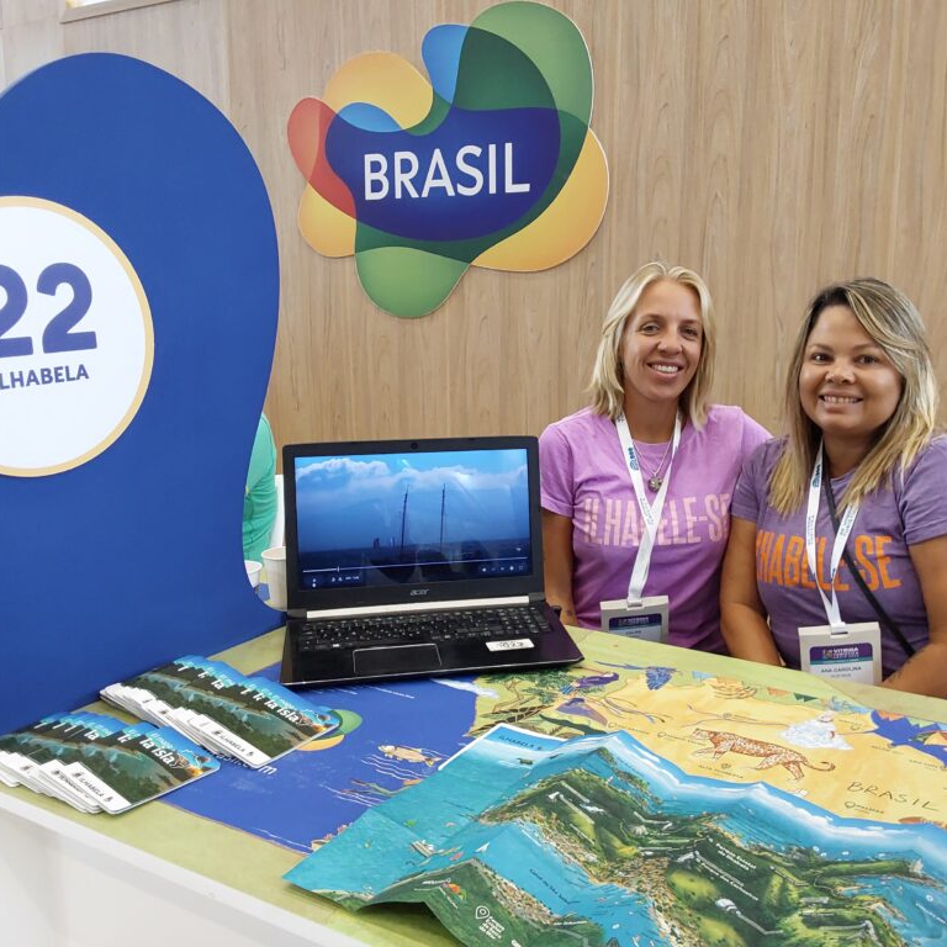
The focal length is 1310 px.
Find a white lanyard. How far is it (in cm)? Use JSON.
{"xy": [644, 506], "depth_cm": 234.1}
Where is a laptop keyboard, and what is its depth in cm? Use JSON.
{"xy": [422, 628], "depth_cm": 182.6}
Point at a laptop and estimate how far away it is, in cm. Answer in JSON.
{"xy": [417, 561], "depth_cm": 189.0}
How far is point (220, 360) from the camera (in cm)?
176.2
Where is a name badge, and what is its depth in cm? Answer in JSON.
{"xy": [842, 651], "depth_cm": 198.6}
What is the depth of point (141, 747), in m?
1.500
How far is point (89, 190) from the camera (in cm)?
158.7
